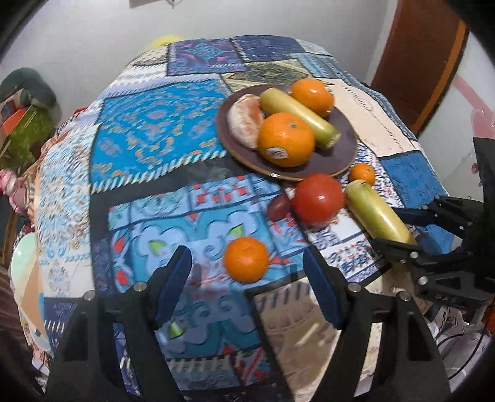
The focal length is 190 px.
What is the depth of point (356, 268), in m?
0.149
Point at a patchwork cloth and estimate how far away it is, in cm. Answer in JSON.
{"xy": [117, 204], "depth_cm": 17.4}
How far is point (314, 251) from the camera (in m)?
0.103
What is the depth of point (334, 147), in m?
0.233
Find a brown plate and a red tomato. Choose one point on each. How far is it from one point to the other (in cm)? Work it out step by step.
Brown plate: at (332, 161), depth: about 21.7 cm
Red tomato: at (318, 198), depth: about 15.4 cm
Offset across the image: about 6.5 cm
Depth offset = 21.7 - 15.4 = 6.3 cm
Distance = sqrt(offset across the image^2 + depth offset^2) = sqrt(6.5^2 + 6.3^2) = 9.1 cm
